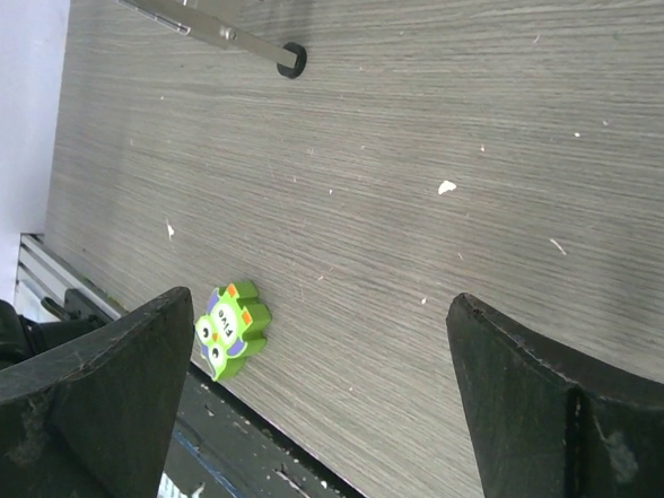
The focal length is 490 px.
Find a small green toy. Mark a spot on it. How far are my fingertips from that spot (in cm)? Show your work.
Where the fingertips would meet: pixel (319, 301), depth ~ 14.9 cm
Small green toy: pixel (234, 321), depth ~ 35.1 cm
Ahead = object depth - fingertip depth = 35.1 - 14.9 = 20.2 cm
Right of the fingertips ~ -6.5 cm
Down from the fingertips ~ 3.9 cm
Distance = sqrt(ahead**2 + right**2 + down**2) = sqrt(20.2**2 + (-6.5)**2 + 3.9**2) = 21.6 cm
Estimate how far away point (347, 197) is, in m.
0.31
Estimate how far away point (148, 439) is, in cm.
11.1
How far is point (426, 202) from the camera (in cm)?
26.8
